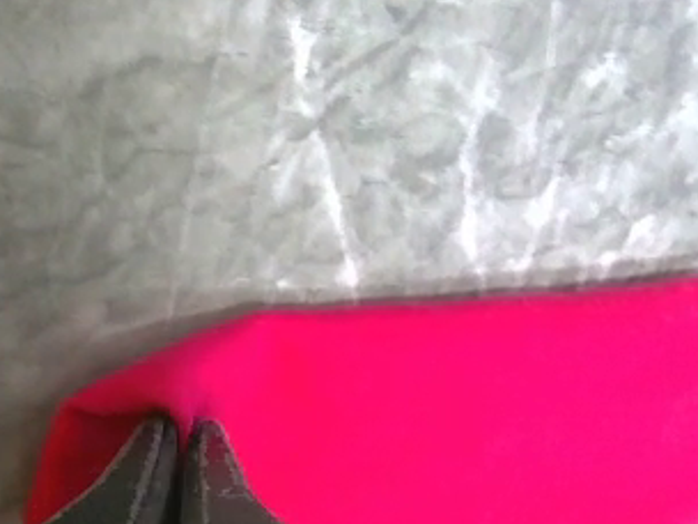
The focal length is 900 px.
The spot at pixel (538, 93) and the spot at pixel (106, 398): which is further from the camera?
the spot at pixel (538, 93)
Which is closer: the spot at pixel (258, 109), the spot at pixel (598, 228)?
the spot at pixel (258, 109)
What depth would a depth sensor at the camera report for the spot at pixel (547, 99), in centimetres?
20.1cm
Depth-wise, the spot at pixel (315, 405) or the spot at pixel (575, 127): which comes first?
the spot at pixel (315, 405)
